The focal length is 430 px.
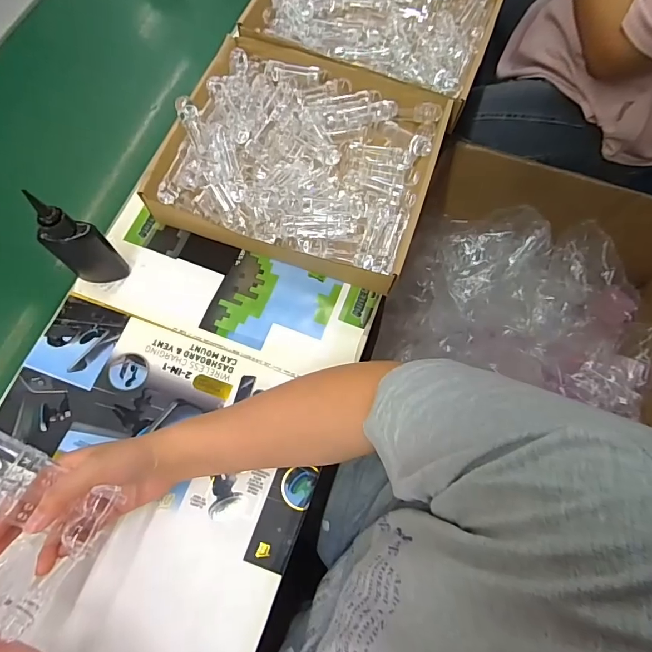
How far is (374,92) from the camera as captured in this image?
1.835 ft

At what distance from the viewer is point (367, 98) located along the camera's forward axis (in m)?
0.561

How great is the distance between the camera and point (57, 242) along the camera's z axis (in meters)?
0.443

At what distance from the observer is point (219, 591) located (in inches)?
15.74

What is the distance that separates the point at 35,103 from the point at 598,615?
91.9cm

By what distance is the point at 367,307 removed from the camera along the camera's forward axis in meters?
0.504

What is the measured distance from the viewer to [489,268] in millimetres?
801

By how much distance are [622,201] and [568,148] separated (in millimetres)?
130

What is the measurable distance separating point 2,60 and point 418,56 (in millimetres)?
613

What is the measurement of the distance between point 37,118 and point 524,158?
2.669ft

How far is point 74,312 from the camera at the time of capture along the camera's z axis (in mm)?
485

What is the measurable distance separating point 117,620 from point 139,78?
0.864 meters

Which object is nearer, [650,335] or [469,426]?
[469,426]

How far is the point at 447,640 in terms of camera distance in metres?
0.229

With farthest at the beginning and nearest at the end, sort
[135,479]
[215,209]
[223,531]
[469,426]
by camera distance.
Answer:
[215,209] > [223,531] > [135,479] > [469,426]

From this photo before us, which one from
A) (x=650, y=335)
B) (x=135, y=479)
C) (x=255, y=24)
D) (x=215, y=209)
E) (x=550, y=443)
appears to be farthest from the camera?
(x=650, y=335)

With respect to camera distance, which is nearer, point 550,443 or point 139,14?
point 550,443

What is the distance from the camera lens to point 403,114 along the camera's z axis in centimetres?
57.4

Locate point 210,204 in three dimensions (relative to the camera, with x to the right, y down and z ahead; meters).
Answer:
(-0.133, -0.139, 0.493)

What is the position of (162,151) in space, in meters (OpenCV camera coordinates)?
(-0.189, -0.202, 0.497)

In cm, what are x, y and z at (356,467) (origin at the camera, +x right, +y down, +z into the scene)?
(4.1, 18.6, 56.8)

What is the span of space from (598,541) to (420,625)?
0.438ft

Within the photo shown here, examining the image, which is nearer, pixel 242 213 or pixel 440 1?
pixel 242 213
